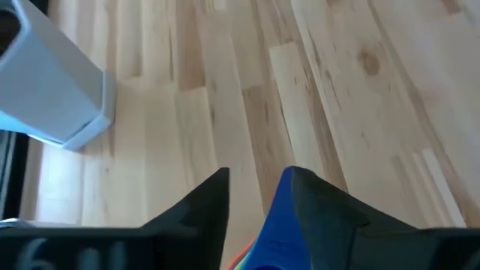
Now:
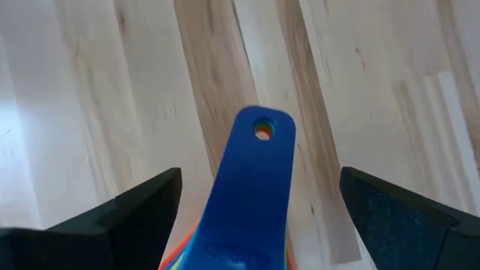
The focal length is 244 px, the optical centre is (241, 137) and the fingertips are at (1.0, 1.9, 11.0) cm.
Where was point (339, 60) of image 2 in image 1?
[351, 140]
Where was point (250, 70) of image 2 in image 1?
[291, 145]
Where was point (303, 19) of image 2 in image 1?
[324, 113]
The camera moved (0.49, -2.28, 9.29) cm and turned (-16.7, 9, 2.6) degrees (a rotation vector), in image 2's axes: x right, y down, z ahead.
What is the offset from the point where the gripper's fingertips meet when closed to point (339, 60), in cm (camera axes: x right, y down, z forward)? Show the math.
Same point in image 1: (351, 140)
Lens distortion: small
Without the rotation = (351, 140) rotated by (16.7, -9, -2.6) degrees = (309, 65)
Parallax in x = 309 − 339 = -30 px
Pixels from centre = 309 − 241 = 68 px
Depth = (focal length × move right − pixels from centre × move ahead) ÷ parallax = (244 × 0.49 − 68 × 9.29) ÷ (-30) = (119.56 − 631.72) ÷ (-30) = -512.16 ÷ (-30) = 17.1 cm
Right of the camera = (x − centre x) × depth ÷ focal length = (339 − 241) × 17.1 ÷ 244 = 6.9 cm
Down from the camera = (y − centre y) × depth ÷ focal length = (60 − 137) × 17.1 ÷ 244 = -5.4 cm
From the fingertips = (right, down, depth) − fingertips = (6.9, -5.4, 17.1) − (1.0, 1.9, 11.0) = (5.9, -7.3, 6.1) cm
Between the fingers? no
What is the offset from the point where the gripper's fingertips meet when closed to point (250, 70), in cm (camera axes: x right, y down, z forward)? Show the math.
Same point in image 1: (291, 145)
Lens distortion: small
Without the rotation = (291, 145) rotated by (16.7, -9, -2.6) degrees = (251, 71)
Parallax in x = 251 − 250 = 1 px, too small to triangulate
Depth ≈ 17.3 cm
Right of the camera = (x − centre x) × depth ÷ focal length = (250 − 241) × 17.3 ÷ 244 = 0.6 cm
Down from the camera = (y − centre y) × depth ÷ focal length = (70 − 137) × 17.3 ÷ 244 = -4.8 cm
From the fingertips = (right, down, depth) − fingertips = (0.6, -4.8, 17.3) − (1.0, 1.9, 11.0) = (-0.4, -6.7, 6.3) cm
Between the fingers? no
